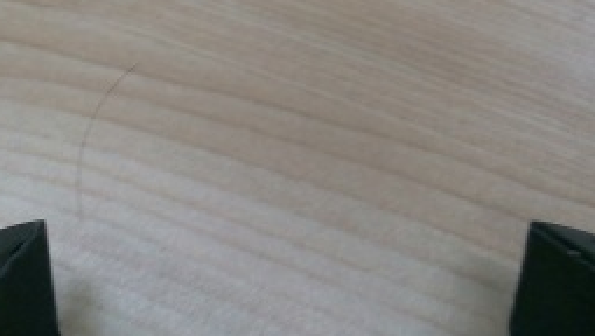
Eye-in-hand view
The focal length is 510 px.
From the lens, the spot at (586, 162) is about 12.0 centimetres away.
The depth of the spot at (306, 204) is 10.8 centimetres.
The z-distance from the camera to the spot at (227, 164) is 11.1 centimetres.
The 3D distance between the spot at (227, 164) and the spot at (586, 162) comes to 8.0 centimetres.
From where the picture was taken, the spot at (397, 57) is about 13.0 centimetres away.
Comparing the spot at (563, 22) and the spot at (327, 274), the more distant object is the spot at (563, 22).
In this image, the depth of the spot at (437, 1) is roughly 14.1 centimetres.
